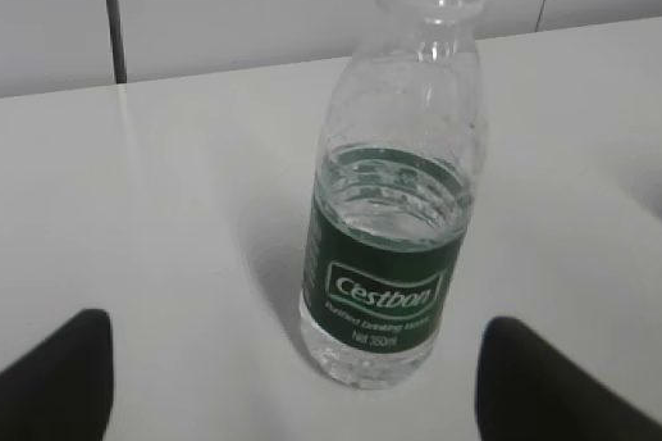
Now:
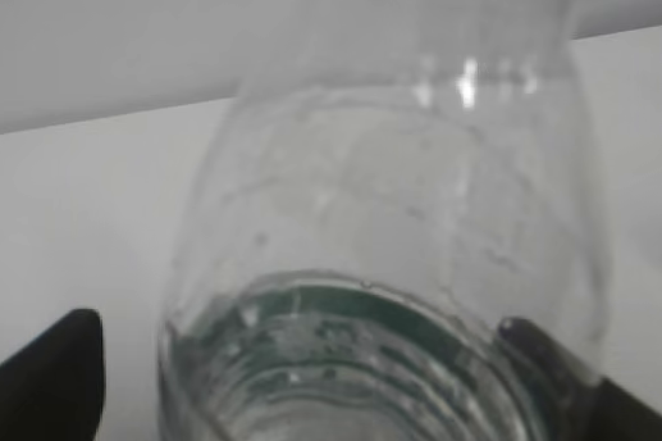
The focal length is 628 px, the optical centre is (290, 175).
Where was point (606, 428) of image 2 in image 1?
on the gripper
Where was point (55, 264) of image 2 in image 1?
[215, 155]
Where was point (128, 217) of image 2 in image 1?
[256, 131]
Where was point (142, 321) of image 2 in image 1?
[269, 187]
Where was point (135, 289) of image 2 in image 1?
[264, 170]
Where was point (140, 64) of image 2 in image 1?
[260, 30]
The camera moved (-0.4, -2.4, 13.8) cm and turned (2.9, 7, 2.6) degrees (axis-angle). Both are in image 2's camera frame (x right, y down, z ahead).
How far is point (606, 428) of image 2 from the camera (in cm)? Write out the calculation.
Same point in image 1: it moves with the camera, so can't triangulate
Depth by eye ≈ 8.1 cm
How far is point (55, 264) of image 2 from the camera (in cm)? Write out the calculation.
Same point in image 1: (215, 155)
Lens distortion: small
Corrected for the turn = (215, 155) rotated by (-2.9, -7, -2.6) degrees = (136, 192)
Parallax in x = 136 − 55 = 81 px
Pixels from centre = 136 − 290 = -154 px
Depth = (focal length × move right − pixels from centre × move ahead) ÷ parallax = (628 × (-0.4) − (-154) × 13.8) ÷ 81 = (-251.2 − (-2125.2)) ÷ 81 = 1874 ÷ 81 = 23.1 cm
